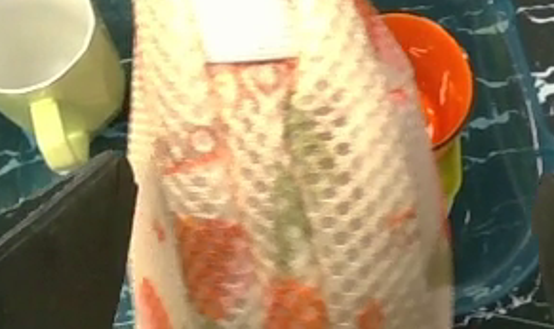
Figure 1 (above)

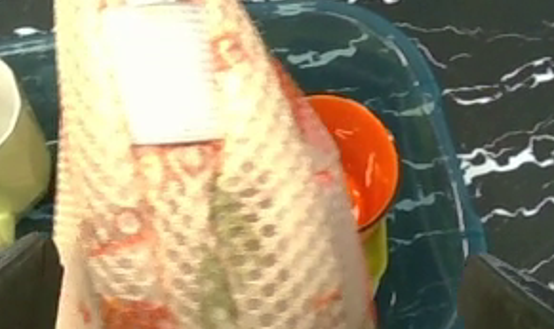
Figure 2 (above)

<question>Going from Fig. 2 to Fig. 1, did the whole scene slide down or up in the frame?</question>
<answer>up</answer>
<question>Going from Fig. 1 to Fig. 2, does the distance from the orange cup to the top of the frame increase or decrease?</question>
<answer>increase</answer>
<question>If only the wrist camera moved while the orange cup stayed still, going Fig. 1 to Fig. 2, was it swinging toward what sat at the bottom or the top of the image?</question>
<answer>the top</answer>
